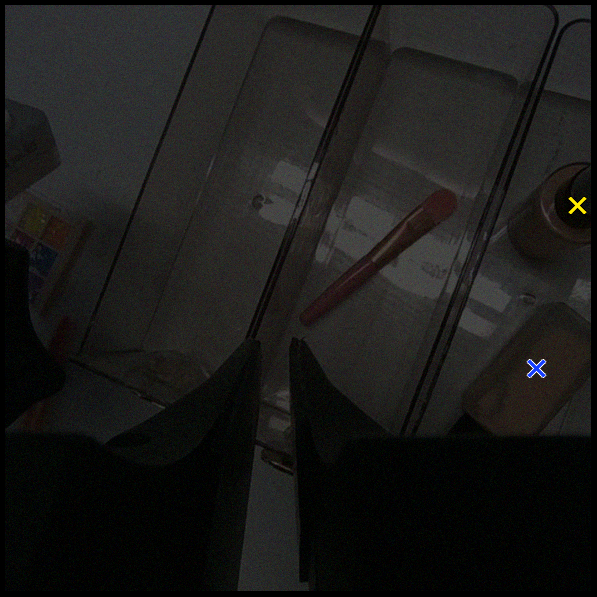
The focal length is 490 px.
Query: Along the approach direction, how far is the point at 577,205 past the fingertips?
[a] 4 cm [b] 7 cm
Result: b
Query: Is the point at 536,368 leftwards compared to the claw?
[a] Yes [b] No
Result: b
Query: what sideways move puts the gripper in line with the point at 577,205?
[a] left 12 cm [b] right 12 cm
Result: b
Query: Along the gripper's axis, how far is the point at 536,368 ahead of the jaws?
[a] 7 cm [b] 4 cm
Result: b
